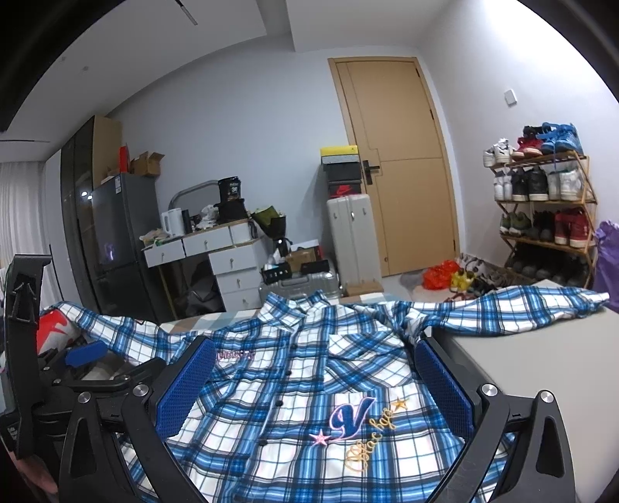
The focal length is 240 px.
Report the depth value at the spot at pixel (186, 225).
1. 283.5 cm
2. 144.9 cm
2

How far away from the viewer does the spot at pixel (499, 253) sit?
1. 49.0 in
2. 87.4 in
1

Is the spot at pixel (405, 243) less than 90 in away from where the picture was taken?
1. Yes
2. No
1

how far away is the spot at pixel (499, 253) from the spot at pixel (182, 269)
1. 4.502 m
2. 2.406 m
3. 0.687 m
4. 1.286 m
2

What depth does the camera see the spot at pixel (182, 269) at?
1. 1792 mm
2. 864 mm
1

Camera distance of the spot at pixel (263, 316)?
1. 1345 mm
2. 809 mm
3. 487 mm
3

